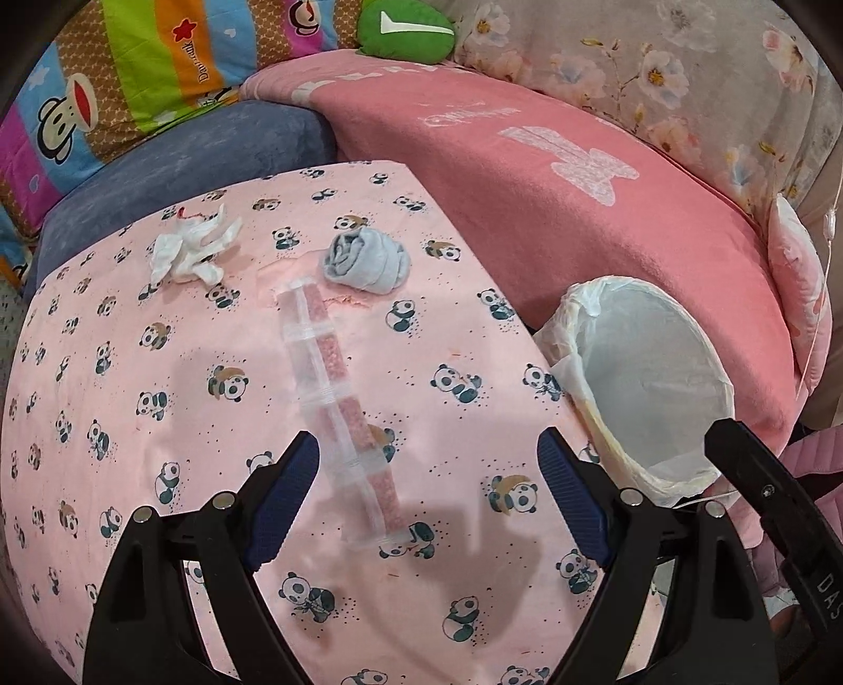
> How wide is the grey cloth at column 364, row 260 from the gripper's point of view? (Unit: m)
About 0.067 m.
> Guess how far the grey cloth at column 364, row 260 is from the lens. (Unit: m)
About 0.230 m.
